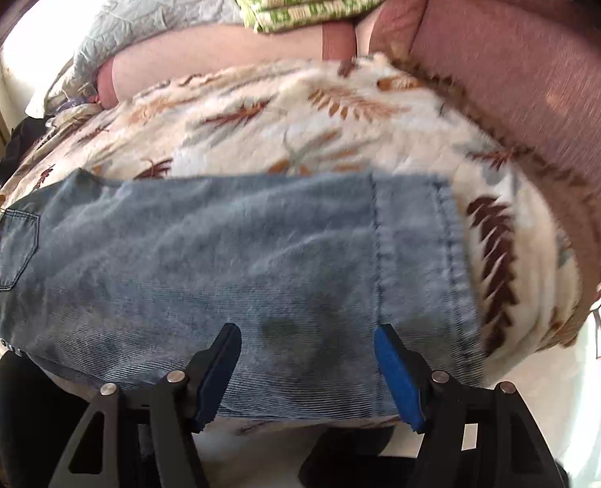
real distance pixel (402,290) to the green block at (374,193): not in view
jeans (x, y): (219,251)
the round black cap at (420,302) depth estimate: not in the image
distance camera to pixel (219,261): 15.2 cm
real distance pixel (173,283) to pixel (351,204): 13.1 cm
